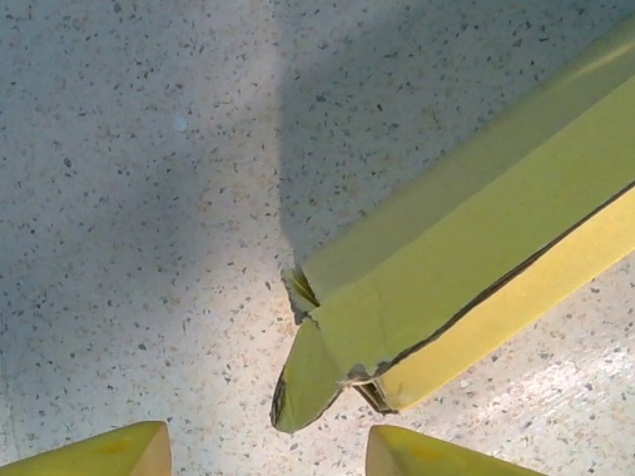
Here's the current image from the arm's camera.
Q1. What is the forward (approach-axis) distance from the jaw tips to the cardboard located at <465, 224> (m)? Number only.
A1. 0.069

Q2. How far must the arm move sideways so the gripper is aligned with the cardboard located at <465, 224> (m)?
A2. right: 0.058

